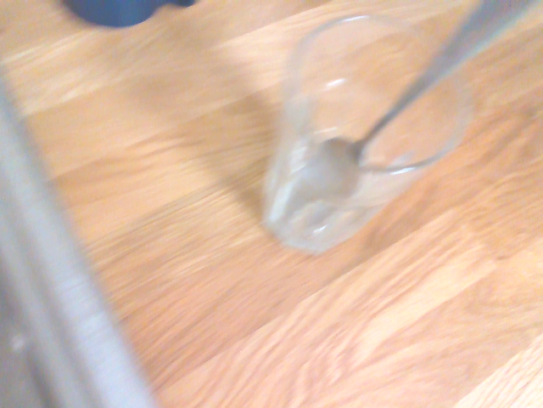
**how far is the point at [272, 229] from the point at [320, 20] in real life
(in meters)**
0.192 meters

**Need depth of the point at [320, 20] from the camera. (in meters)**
0.421 meters

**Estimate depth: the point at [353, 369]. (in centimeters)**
31.5 centimeters

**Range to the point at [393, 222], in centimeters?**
36.1 centimeters

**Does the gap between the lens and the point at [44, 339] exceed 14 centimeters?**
Yes

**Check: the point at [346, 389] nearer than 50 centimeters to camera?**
Yes

